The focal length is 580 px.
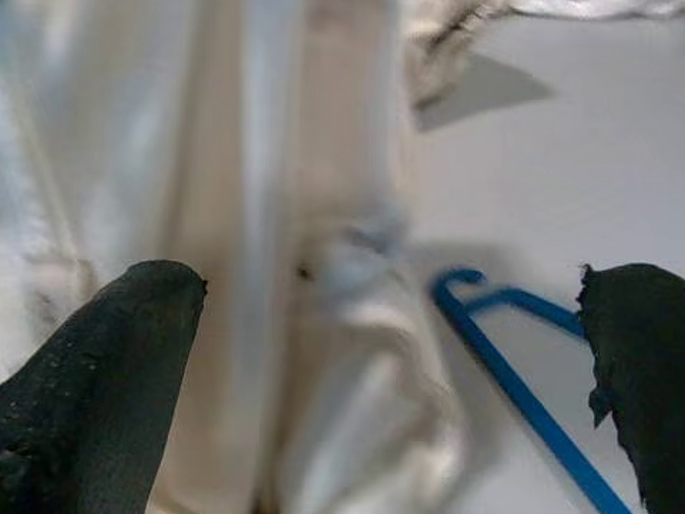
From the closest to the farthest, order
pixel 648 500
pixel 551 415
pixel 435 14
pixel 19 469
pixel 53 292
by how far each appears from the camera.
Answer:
1. pixel 19 469
2. pixel 648 500
3. pixel 53 292
4. pixel 551 415
5. pixel 435 14

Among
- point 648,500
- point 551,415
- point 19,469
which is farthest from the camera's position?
point 551,415

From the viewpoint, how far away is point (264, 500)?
0.510 ft

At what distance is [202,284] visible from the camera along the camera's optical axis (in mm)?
103

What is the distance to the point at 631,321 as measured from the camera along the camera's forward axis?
0.282ft

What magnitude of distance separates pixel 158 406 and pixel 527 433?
0.153 meters

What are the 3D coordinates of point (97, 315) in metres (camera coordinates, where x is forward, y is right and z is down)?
(0.079, -0.033, 0.008)

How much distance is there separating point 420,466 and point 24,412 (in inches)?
5.18

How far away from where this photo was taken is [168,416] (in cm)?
9.0

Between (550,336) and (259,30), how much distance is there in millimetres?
179

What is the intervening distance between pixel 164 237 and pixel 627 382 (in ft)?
0.284

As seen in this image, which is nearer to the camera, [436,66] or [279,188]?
[279,188]

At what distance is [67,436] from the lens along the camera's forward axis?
6.2 centimetres

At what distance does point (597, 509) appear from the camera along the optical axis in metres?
0.180

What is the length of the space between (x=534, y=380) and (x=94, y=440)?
0.184 metres

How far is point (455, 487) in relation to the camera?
0.613 ft

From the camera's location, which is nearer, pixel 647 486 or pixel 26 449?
pixel 26 449

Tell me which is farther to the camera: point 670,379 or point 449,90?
point 449,90

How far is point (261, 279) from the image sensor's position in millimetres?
120

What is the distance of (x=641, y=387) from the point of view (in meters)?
0.081

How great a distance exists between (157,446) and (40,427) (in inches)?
1.01

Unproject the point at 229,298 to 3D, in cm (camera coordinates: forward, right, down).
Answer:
(12.2, -2.4, 0.9)

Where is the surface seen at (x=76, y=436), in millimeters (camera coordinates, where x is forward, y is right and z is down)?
(62, -28, 19)
